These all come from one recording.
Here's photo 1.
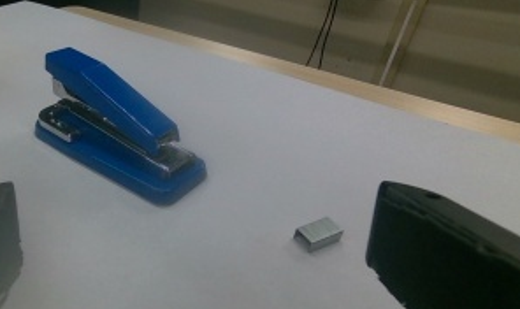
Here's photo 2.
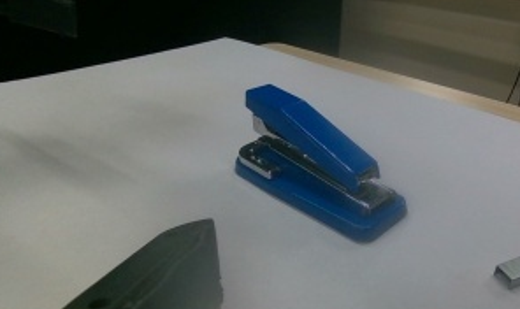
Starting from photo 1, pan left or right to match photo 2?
Left
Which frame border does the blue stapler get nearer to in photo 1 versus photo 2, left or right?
Left
